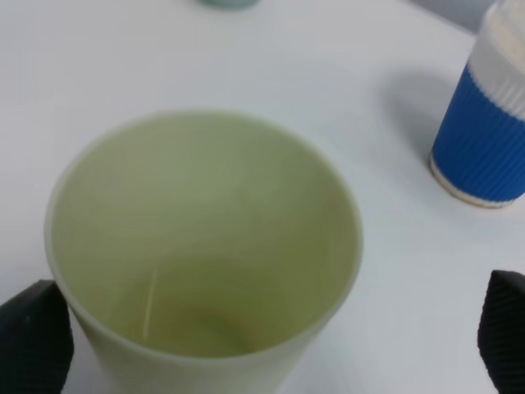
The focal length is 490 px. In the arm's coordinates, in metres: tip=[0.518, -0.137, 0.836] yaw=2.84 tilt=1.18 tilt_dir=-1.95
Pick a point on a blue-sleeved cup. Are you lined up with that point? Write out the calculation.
Blue-sleeved cup: pixel (478, 151)
Spot straight below the gripper: below the picture
Offset right in the picture ≈ 0.114 m
Offset up in the picture ≈ 0.132 m
Picture right, in the arm's axes = (cos(yaw), sin(yaw)) = (cos(2.84), sin(2.84)) = (-0.955, 0.297)
Picture up, in the arm's axes = (-sin(yaw), cos(yaw)) = (-0.297, -0.955)
Move = offset right · picture right + offset up · picture up = 0.114 · (-0.955, 0.297) + 0.132 · (-0.297, -0.955) = (-0.148, -0.092) m
Goal = tip + move = (0.518, -0.137) + (-0.148, -0.092) = (0.370, -0.229) m
Length of the move = √((-0.148)² + (-0.092)²) = 0.174 m
Lined up (within 0.02 m)? 0.174 ≥ 0.02, so no
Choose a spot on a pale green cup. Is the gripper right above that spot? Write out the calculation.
Pale green cup: pixel (203, 233)
Spot straight below the gripper: below the picture
Offset right in the picture ≈ -0.020 m
Offset up in the picture ≈ 0.048 m
Picture right, in the arm's axes = (cos(yaw), sin(yaw)) = (cos(2.84), sin(2.84)) = (-0.955, 0.297)
Picture up, in the arm's axes = (-sin(yaw), cos(yaw)) = (-0.297, -0.955)
Move = offset right · picture right + offset up · picture up = -0.020 · (-0.955, 0.297) + 0.048 · (-0.297, -0.955) = (0.005, -0.052) m
Goal = tip + move = (0.518, -0.137) + (0.005, -0.052) = (0.523, -0.189) m
Length of the move = √(0.005² + (-0.052)²) = 0.052 m
Lined up (within 0.02 m)? 0.052 ≥ 0.02, so no
